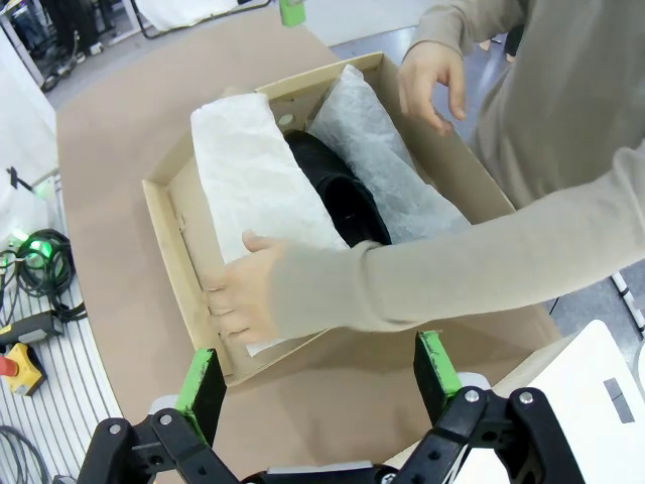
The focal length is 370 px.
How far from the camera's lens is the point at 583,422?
32.5 cm

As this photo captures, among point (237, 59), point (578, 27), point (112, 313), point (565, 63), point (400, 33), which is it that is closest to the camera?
point (578, 27)

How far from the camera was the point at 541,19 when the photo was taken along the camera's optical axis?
36.9 cm

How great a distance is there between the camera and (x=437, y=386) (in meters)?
0.107

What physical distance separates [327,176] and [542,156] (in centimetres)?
33.6

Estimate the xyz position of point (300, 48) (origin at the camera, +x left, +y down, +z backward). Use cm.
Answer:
(4.7, -42.1, -68.5)

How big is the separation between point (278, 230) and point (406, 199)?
168 millimetres

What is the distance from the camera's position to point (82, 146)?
1.953 feet

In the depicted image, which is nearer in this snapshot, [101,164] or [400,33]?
[101,164]

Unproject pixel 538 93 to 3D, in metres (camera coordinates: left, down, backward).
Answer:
(-0.311, -0.226, -0.428)

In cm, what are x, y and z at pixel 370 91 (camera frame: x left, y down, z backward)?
(-6.6, -22.1, -47.4)

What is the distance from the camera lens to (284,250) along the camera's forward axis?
32.2cm

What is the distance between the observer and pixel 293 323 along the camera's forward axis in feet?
1.029

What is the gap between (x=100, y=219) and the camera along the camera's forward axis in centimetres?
52.9

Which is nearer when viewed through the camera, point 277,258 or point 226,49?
point 277,258

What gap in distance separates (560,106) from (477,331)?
332 millimetres

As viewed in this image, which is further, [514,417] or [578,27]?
[578,27]

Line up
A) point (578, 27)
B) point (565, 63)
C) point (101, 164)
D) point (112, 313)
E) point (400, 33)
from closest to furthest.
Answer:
point (578, 27) < point (565, 63) < point (112, 313) < point (101, 164) < point (400, 33)

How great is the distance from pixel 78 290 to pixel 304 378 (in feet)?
1.719

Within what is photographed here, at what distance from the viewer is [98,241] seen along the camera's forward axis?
0.514 meters

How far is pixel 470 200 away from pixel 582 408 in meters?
0.322

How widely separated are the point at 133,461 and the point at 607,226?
13.68 inches

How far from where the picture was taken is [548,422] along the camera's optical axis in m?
0.077
